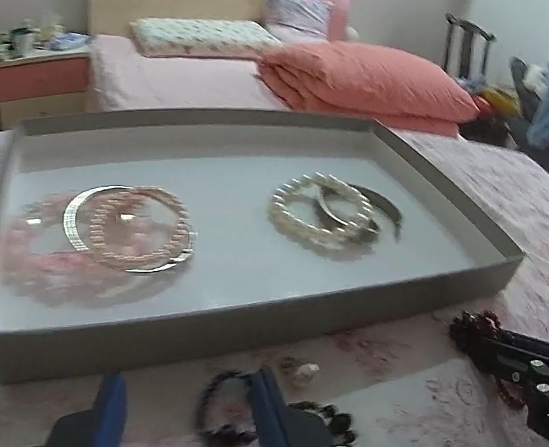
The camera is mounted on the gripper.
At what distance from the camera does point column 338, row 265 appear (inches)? Roughly 9.7 in from the viewpoint.
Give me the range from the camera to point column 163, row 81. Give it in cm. It's 135.4 cm away.
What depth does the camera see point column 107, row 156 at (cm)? Its depth is about 28.9 cm.
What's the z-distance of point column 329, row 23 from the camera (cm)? About 224.7 cm from the camera.
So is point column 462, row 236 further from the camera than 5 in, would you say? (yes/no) Yes
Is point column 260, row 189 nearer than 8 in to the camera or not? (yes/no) No
